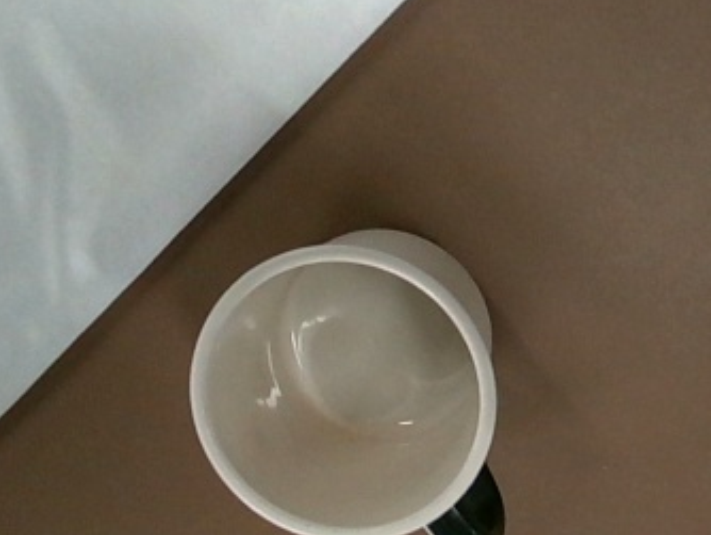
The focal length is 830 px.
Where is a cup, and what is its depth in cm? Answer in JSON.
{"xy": [343, 388], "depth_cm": 34.0}
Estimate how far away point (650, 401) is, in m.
0.33
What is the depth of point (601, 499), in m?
0.34
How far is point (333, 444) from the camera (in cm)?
32.1
